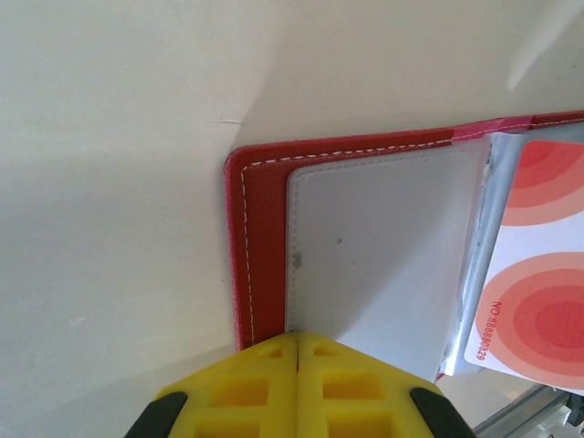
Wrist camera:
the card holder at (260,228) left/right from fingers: Left 0.8cm.
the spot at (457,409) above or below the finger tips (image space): Below.
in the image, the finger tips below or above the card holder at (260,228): Below.
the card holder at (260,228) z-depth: 7.7cm.
